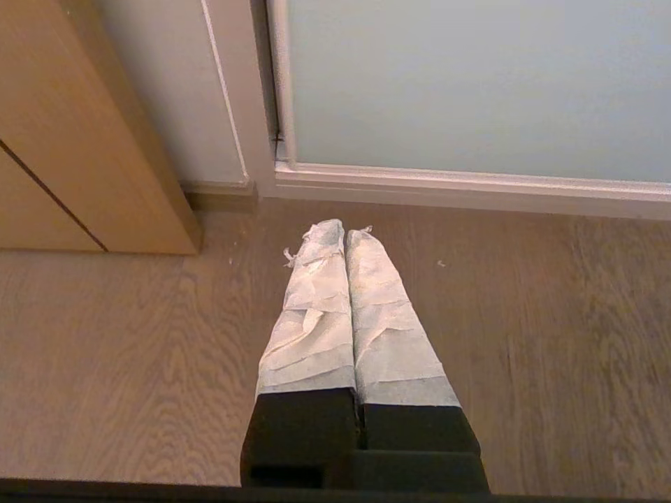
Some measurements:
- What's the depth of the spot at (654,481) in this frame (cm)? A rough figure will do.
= 66
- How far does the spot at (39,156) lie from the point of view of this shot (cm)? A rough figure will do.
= 49
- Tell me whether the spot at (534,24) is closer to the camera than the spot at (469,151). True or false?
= True.
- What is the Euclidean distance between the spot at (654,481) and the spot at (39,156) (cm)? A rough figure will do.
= 91
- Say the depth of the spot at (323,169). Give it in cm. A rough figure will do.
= 78
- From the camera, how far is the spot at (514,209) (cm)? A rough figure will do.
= 84
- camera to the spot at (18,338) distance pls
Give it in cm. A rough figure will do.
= 69
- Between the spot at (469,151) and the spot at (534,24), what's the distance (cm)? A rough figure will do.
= 23
